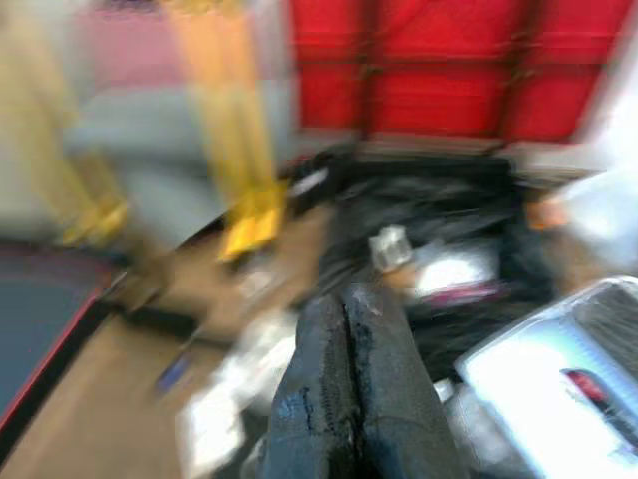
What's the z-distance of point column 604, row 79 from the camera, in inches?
40.1in
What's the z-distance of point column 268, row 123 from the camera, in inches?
44.0in
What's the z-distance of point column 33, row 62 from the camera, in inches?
38.4in
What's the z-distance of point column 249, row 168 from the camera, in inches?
46.0in
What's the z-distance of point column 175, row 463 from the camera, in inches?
31.7in
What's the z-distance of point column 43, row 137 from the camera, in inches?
43.4in
